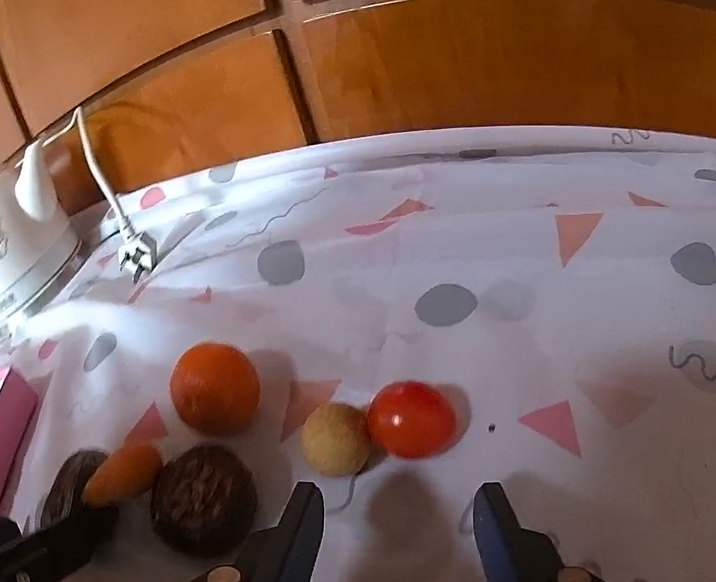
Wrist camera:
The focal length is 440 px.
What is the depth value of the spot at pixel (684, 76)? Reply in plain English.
Relative to the camera, the spot at pixel (684, 76) sits at a depth of 25.8 cm.

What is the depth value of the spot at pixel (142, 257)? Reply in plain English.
Relative to the camera, the spot at pixel (142, 257) sits at a depth of 33.2 cm.

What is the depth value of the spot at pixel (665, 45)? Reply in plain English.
Relative to the camera, the spot at pixel (665, 45) sits at a depth of 25.0 cm.

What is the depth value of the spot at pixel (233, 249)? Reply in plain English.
Relative to the camera, the spot at pixel (233, 249) sits at a depth of 30.3 cm.

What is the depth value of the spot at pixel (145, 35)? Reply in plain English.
Relative to the camera, the spot at pixel (145, 35) sits at a depth of 34.3 cm.

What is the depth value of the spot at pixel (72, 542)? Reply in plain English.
Relative to the camera, the spot at pixel (72, 542) sits at a depth of 10.9 cm.

